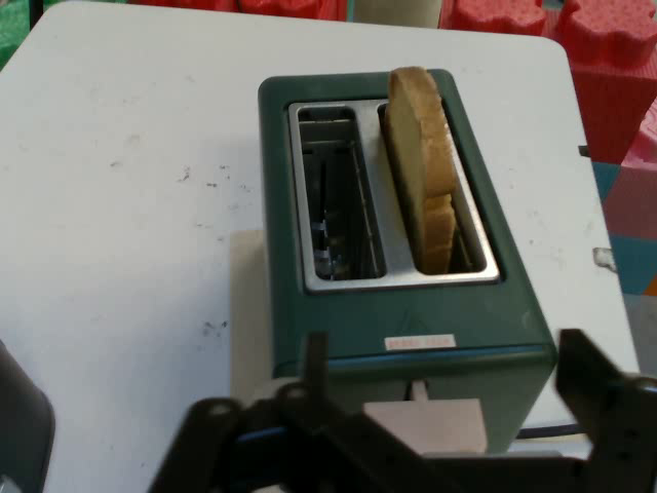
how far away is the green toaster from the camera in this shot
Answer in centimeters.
42.4 cm
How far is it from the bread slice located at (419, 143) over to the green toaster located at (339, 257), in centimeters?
14.6 cm
